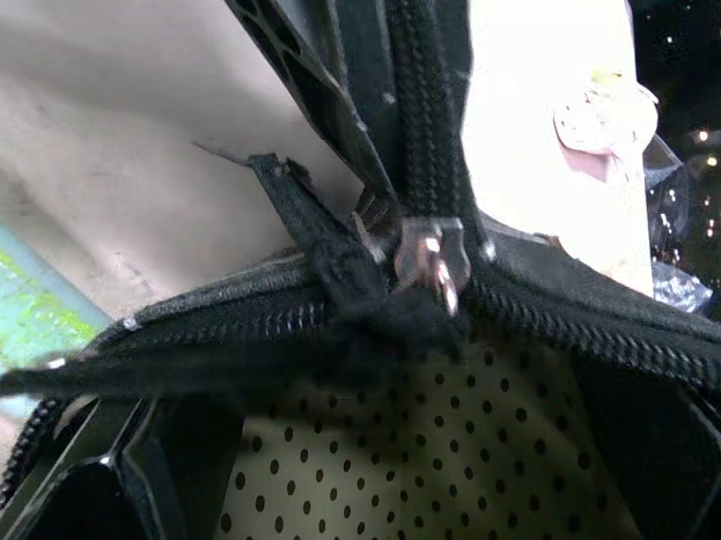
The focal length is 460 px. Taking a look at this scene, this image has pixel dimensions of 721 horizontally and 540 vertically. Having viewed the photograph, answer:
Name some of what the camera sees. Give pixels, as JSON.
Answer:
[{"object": "metal zipper slider", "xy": [433, 252]}]

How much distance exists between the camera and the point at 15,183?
0.103 metres

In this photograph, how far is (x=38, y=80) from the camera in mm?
110

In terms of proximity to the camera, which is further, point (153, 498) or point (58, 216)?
point (58, 216)

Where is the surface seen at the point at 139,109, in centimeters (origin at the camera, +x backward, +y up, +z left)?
(-12.8, 4.6, 6.3)

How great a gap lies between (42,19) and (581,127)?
0.344 meters

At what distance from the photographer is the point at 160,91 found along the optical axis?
0.437 feet

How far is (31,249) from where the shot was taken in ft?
0.338

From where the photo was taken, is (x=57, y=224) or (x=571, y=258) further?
(x=57, y=224)

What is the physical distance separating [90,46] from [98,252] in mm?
57

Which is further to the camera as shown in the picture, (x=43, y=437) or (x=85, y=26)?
(x=85, y=26)

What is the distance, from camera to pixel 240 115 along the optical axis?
0.152 meters

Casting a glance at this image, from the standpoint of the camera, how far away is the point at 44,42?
0.368ft

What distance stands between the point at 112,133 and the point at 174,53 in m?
0.035

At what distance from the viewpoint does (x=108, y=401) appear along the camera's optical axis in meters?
0.061

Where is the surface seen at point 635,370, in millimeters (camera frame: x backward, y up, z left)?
(-63, -14, -38)

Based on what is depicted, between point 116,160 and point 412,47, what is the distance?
0.324 ft

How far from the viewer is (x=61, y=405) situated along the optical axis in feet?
0.204
